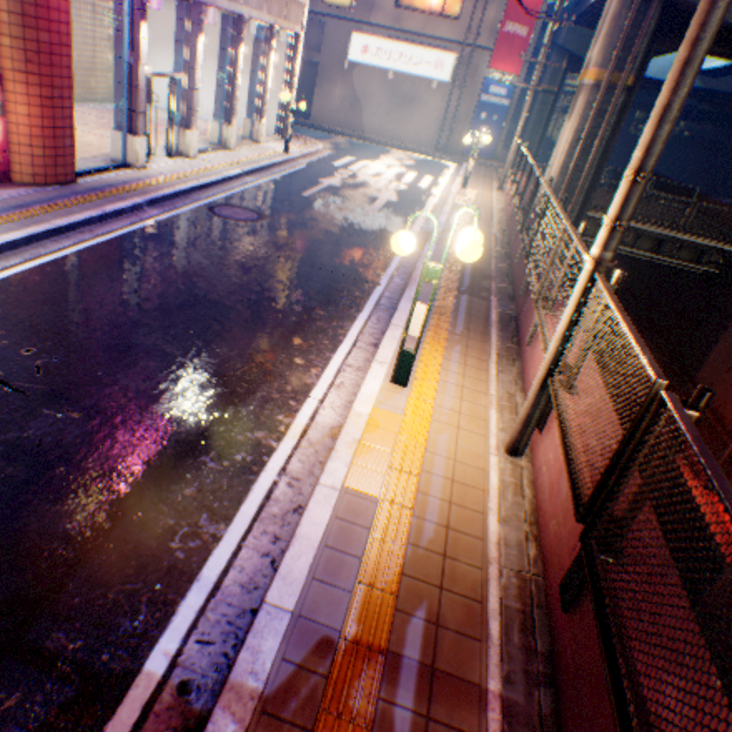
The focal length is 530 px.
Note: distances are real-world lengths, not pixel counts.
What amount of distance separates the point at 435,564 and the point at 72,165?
37.7 feet

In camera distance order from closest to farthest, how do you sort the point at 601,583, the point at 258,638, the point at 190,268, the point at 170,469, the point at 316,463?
the point at 601,583
the point at 258,638
the point at 170,469
the point at 316,463
the point at 190,268

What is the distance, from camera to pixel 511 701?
373cm

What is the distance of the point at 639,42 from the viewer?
18472mm

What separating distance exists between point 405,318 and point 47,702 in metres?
6.99

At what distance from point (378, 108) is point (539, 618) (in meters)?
32.6

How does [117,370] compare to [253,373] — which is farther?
[253,373]

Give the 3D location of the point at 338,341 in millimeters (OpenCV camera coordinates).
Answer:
(-446, -389, 8206)

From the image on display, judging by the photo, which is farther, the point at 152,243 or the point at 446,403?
the point at 152,243

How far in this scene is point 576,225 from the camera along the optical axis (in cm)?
2255

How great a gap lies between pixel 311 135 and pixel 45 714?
29.7 metres

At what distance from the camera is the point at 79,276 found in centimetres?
814

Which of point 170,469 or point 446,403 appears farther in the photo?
point 446,403

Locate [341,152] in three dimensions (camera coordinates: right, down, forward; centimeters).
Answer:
(-124, -1052, 2572)

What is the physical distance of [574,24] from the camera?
39549mm

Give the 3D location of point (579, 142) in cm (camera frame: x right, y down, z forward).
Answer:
(794, -842, 2018)

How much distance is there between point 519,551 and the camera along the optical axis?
492 centimetres

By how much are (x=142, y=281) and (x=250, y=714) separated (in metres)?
6.96

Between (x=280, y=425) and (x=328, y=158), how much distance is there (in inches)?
776

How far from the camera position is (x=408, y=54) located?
3000cm

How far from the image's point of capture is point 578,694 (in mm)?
3498

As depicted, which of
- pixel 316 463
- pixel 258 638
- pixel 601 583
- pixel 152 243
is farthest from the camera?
pixel 152 243

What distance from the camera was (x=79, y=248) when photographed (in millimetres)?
9067
